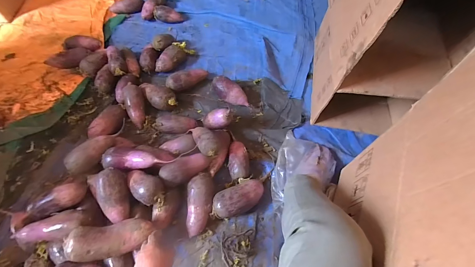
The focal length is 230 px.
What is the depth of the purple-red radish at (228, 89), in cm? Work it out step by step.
Opposite edges: (216, 76), (247, 106)
Real size ~ 16.4 cm
Size in pixels = sqrt((247 - 216)**2 + (106 - 76)**2) = 43 px
Distance from the camera = focal length * real size / size in pixels = 230 * 16.4 / 43 = 87.7 cm
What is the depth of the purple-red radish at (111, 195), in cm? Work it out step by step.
Opposite edges: (102, 170), (124, 220)
Real size ~ 14.6 cm
Size in pixels = sqrt((124 - 102)**2 + (220 - 170)**2) = 55 px
Distance from the camera = focal length * real size / size in pixels = 230 * 14.6 / 55 = 61.1 cm
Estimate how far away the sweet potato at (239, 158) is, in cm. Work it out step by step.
Opposite edges: (236, 140), (238, 179)
Real size ~ 12.5 cm
Size in pixels = sqrt((238 - 236)**2 + (179 - 140)**2) = 39 px
Distance from the camera = focal length * real size / size in pixels = 230 * 12.5 / 39 = 73.7 cm
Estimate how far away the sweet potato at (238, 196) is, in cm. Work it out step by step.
Opposite edges: (212, 211), (263, 187)
Real size ~ 16.9 cm
Size in pixels = sqrt((263 - 212)**2 + (211 - 187)**2) = 56 px
Distance from the camera = focal length * real size / size in pixels = 230 * 16.9 / 56 = 69.4 cm
